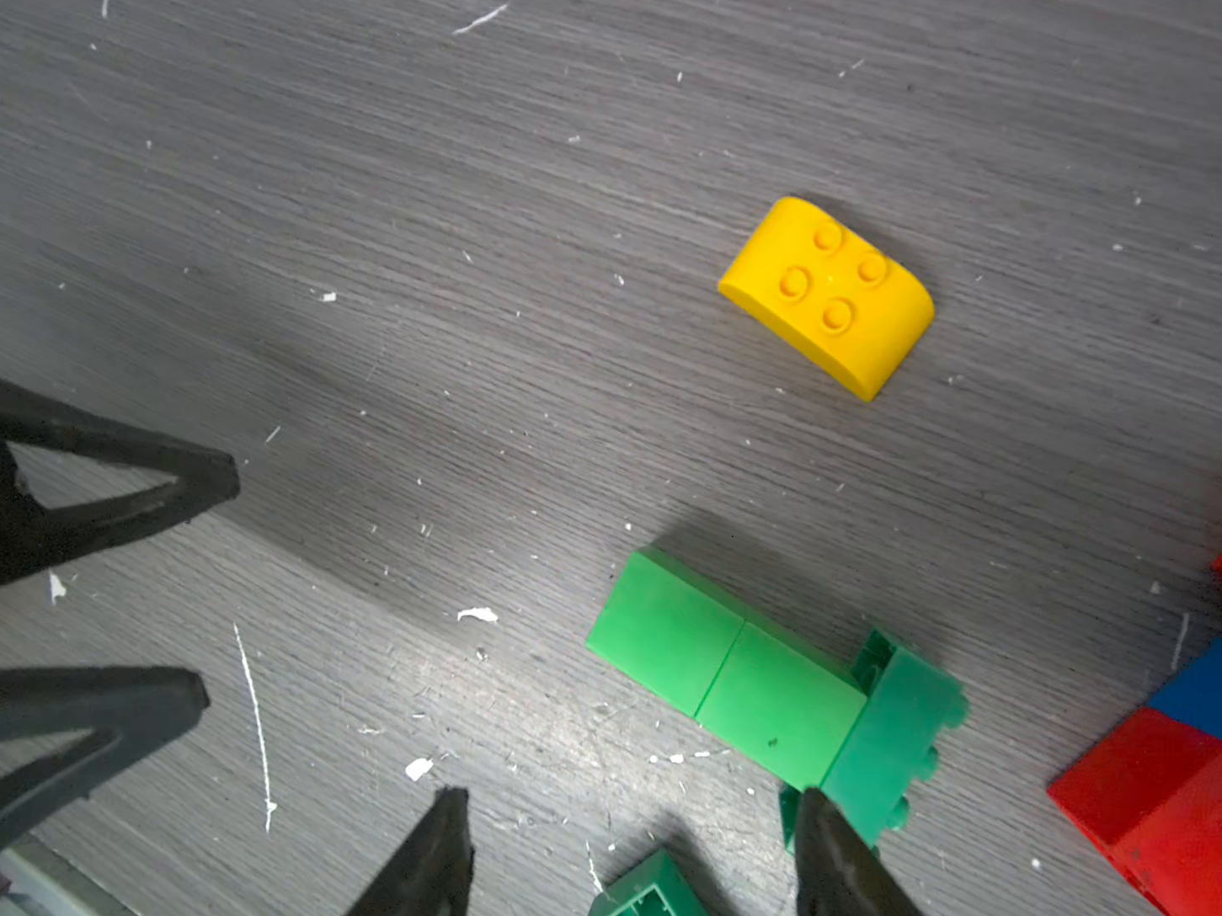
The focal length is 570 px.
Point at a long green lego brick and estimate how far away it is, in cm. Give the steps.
Position in the image: (667, 626)
Opposite edges: (611, 595), (722, 662)
Size in the image = √((722 - 611)² + (662 - 595)²) = 130 px
Physical size ≈ 3.7 cm
Depth = focal length · physical size / size in the image = 570 · 3.7 / 130 = 16.2 cm
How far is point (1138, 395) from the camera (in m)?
0.170
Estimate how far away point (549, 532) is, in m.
0.206
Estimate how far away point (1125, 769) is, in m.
0.152
